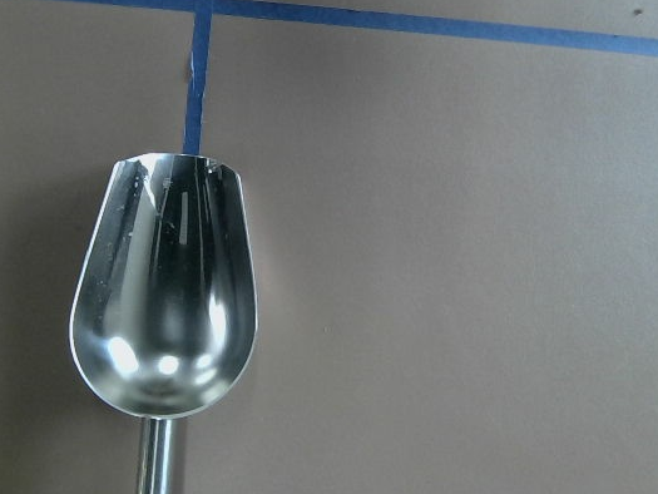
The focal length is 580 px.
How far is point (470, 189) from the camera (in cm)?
35.3
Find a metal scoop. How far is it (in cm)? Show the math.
Position in the image: (163, 321)
Endpoints: (71, 334), (236, 379)
Apparent size = √((236 - 71)² + (379 - 334)²) = 171 px
Real size ≈ 9.1 cm
Depth = focal length × real size / apparent size = 580 × 9.1 / 171 = 30.9 cm
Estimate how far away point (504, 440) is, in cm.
35.7
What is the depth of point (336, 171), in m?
0.350
